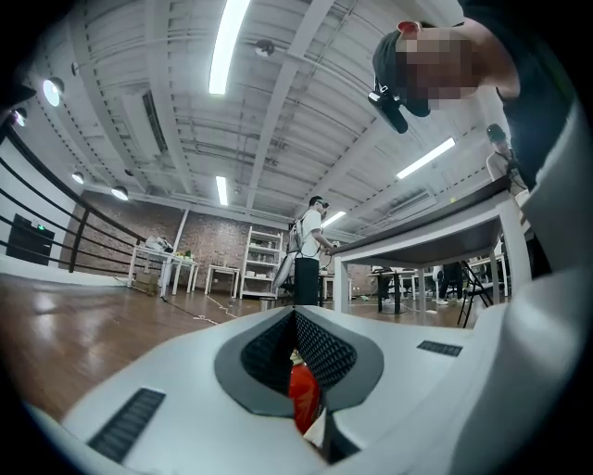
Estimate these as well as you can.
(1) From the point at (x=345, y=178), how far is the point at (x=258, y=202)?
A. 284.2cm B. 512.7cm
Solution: A
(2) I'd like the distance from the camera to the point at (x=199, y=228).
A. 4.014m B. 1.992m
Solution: A
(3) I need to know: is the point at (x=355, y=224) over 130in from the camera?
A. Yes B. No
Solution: A
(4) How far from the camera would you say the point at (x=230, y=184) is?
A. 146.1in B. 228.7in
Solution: A
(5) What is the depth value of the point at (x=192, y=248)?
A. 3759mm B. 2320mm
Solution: A
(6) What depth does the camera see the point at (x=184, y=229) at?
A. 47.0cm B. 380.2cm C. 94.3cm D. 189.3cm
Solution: B
